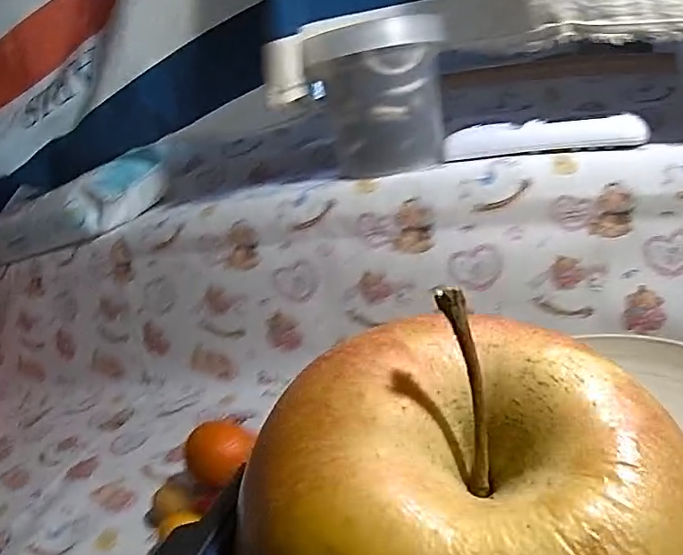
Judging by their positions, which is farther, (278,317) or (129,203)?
(129,203)

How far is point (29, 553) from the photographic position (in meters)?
0.280

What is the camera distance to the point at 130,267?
464 millimetres

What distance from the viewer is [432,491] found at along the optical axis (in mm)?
74

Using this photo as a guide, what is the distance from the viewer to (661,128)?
35.3 cm

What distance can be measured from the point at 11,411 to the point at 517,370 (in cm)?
62.2

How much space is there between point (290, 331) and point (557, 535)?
36.6 centimetres

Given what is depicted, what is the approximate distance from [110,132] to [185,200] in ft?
0.342

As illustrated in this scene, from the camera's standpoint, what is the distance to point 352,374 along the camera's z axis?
0.306 ft

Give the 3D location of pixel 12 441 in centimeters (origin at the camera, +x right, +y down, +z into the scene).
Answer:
(-33.1, 14.6, 45.0)

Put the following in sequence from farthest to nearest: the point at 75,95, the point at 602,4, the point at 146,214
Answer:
the point at 146,214
the point at 75,95
the point at 602,4

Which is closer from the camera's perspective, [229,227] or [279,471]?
[279,471]

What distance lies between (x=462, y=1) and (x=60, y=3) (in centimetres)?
37.7

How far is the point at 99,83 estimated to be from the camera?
1.451 ft

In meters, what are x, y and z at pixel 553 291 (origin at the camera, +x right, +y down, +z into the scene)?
(0.142, 0.009, 0.348)

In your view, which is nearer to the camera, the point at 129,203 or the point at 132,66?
the point at 132,66

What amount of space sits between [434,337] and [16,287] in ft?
1.875

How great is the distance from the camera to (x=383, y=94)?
358 mm

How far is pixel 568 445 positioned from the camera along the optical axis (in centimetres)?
7.6

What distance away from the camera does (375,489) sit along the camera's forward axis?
7.3cm

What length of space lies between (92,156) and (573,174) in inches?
16.83

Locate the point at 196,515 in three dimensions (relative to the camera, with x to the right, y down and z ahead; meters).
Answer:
(-0.082, 0.121, 0.265)

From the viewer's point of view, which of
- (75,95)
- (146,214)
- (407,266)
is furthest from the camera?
(146,214)
